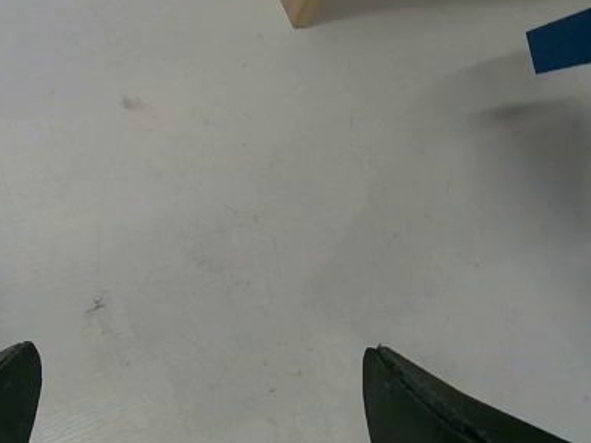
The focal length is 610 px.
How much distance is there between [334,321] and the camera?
1.467 ft

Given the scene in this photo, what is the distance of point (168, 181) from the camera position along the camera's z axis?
1.499ft

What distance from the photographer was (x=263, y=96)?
523 mm

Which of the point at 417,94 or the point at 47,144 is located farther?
the point at 417,94

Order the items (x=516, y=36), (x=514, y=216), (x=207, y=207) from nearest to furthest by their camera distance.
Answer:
(x=207, y=207) < (x=514, y=216) < (x=516, y=36)

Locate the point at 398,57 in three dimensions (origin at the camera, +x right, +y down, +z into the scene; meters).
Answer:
(0.094, -0.150, 0.595)

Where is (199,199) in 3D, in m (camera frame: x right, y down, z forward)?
(-0.073, -0.016, 0.458)

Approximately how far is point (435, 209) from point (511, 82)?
0.18m

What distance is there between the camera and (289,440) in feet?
1.30

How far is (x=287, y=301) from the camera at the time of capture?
1.452 feet

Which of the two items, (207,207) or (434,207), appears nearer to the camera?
(207,207)

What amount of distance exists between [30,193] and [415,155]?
320 mm

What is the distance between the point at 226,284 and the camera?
1.420ft

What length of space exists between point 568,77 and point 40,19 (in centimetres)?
50.8

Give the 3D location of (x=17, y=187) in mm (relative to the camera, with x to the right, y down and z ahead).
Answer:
(-197, -25, 416)

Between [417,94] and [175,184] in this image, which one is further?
[417,94]

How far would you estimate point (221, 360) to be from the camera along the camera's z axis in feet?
1.33

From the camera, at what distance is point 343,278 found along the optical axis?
0.47m

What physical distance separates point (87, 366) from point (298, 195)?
211 millimetres

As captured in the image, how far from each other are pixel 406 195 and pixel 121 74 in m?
0.25

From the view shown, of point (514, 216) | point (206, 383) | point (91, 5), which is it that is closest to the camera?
point (206, 383)

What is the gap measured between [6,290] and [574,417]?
1.406ft

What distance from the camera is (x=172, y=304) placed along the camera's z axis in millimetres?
413
